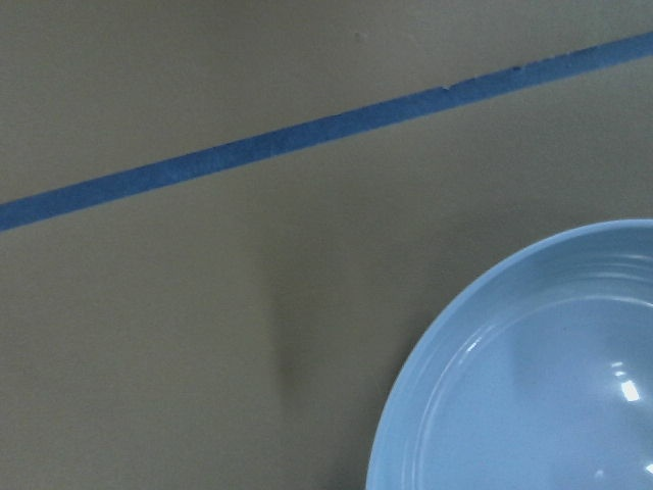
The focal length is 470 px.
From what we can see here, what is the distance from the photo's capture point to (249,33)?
0.607 ft

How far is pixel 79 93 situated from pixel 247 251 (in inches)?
3.42

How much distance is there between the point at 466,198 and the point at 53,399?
17.6 cm

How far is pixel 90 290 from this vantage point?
0.178m

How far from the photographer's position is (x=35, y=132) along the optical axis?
177mm

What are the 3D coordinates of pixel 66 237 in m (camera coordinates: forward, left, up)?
(0.177, 0.097, 0.004)

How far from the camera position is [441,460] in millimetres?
178

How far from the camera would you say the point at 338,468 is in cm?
18.4

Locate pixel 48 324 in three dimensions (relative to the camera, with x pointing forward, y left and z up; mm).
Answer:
(176, 104, -28)

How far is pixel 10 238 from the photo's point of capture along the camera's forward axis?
176mm

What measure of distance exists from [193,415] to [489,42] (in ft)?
0.618

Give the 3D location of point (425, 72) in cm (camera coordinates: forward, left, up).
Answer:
(19.1, -4.0, 7.0)

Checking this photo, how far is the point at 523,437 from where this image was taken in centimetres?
18.2

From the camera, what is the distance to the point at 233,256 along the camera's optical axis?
182 millimetres

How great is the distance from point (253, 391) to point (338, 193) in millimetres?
83

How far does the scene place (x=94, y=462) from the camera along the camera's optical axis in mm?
176

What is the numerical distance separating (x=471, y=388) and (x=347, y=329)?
52mm

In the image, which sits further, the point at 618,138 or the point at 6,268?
the point at 618,138

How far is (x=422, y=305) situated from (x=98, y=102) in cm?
14.7
